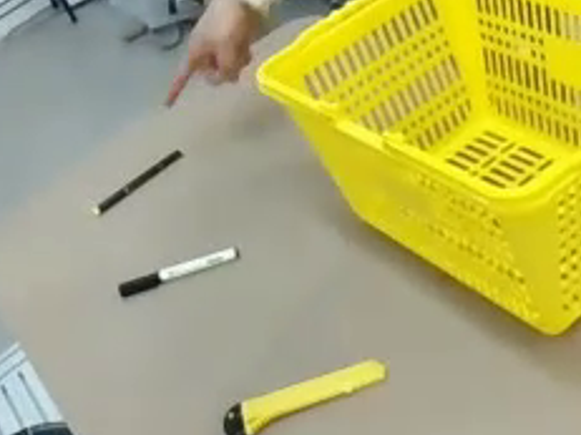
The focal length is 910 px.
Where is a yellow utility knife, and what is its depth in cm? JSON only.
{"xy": [252, 416], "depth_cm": 76.6}
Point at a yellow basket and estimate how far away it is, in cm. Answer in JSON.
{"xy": [509, 116], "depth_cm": 92.8}
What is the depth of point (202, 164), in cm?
107.9
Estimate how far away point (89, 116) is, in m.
3.238
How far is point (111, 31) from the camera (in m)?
3.751
